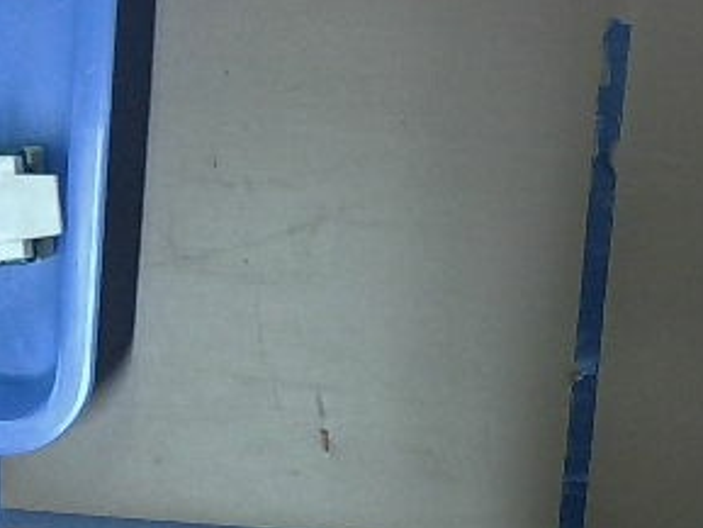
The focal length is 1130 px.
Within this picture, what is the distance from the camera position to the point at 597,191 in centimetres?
43.5

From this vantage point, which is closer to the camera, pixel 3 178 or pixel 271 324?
pixel 3 178

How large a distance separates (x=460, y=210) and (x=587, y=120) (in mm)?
60

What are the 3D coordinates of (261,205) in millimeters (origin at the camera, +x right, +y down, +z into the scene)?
(-35, -23, 450)

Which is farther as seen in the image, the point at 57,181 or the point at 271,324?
the point at 271,324

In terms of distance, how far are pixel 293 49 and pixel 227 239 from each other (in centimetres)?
7.9

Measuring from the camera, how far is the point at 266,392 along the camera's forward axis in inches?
18.10

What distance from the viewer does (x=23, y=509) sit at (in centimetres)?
47.7

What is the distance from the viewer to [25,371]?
466 mm

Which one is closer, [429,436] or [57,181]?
[57,181]

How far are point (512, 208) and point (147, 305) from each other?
0.15m

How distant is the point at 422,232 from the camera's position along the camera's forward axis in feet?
1.46

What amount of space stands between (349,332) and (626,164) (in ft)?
0.42

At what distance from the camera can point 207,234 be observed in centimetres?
45.4

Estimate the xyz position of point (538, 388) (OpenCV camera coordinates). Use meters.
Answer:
(0.075, 0.050, 0.448)

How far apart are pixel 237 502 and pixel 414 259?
125 millimetres

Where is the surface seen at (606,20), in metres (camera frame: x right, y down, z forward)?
(0.097, -0.092, 0.427)

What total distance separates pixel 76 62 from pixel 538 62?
173 mm

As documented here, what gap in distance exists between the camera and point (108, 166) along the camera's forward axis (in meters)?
0.43

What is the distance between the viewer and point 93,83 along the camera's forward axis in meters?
0.42

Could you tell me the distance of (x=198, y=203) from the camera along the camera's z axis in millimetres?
452
